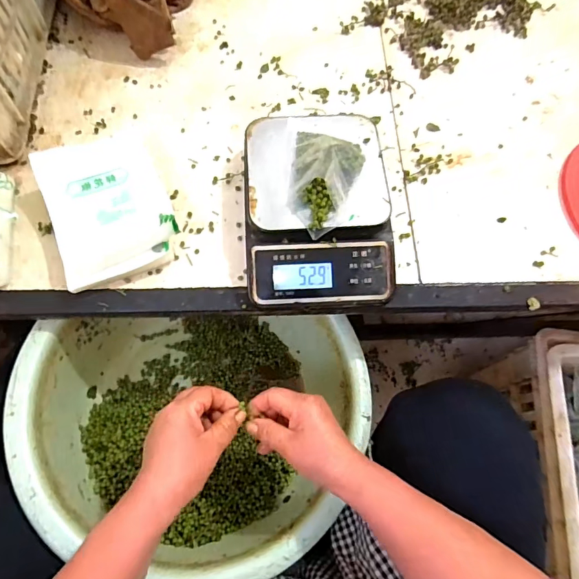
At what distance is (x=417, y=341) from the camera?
89.9cm

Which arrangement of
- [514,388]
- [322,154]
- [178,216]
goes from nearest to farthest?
[322,154], [178,216], [514,388]

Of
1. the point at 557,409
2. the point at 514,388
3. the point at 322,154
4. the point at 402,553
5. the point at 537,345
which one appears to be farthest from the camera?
the point at 514,388

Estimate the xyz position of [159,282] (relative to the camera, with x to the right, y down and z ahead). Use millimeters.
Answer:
(-138, -8, 445)

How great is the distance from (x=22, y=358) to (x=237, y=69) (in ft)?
1.456

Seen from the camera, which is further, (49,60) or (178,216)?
(49,60)

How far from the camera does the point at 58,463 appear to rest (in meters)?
0.447

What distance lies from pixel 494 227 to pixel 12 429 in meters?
0.554

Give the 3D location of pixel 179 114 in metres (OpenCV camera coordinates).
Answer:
(-0.141, -0.223, 0.532)

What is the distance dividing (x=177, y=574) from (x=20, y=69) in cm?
59.1

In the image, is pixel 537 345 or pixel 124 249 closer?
pixel 124 249

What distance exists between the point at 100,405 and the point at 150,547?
27.2 centimetres

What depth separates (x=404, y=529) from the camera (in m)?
0.340

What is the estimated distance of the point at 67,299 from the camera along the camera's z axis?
0.435 metres

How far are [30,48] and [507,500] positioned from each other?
0.759 meters

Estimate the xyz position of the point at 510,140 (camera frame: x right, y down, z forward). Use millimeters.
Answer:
(281, -189, 530)

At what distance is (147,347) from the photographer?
595 millimetres

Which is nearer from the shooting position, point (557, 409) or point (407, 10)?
point (557, 409)

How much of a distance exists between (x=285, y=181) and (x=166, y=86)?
0.819 feet

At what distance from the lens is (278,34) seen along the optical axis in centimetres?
59.1

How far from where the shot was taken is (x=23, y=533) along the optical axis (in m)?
0.389

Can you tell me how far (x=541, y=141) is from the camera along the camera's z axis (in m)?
0.533

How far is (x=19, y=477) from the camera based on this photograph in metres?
0.398
